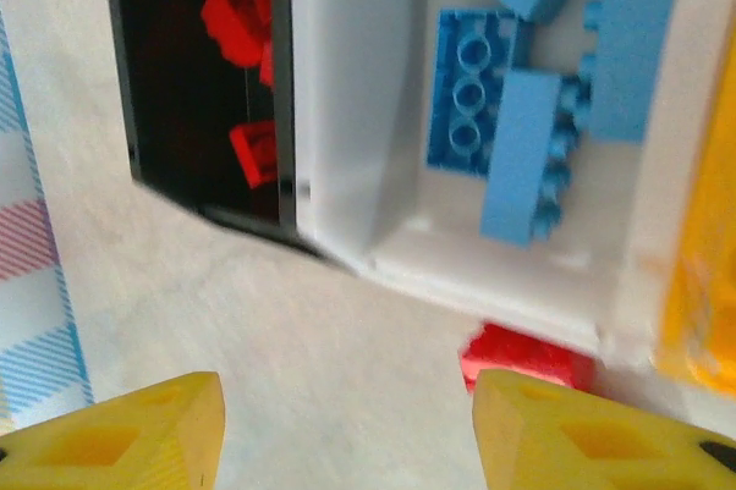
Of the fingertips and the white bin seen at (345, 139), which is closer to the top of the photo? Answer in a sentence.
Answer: The white bin seen at (345, 139) is closer to the top edge than the fingertips.
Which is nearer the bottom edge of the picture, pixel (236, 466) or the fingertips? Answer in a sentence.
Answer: Pixel (236, 466) is nearer the bottom of the picture than the fingertips.
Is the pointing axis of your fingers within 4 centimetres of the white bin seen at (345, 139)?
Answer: Yes
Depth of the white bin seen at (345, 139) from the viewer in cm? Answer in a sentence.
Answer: The camera is separated from the white bin seen at (345, 139) by 18.8 centimetres.
